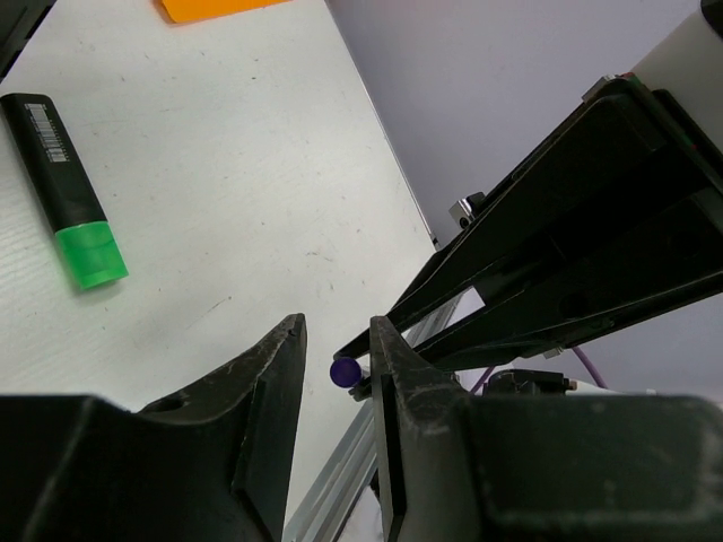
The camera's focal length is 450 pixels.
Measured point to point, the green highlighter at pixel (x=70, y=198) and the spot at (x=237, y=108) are 6.8 inches apart.
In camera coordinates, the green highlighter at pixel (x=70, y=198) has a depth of 9.0 inches.
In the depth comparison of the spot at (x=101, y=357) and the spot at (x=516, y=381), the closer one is the spot at (x=101, y=357).
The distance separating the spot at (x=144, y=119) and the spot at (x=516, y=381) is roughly 14.5 inches.
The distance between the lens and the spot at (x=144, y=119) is 11.4 inches.
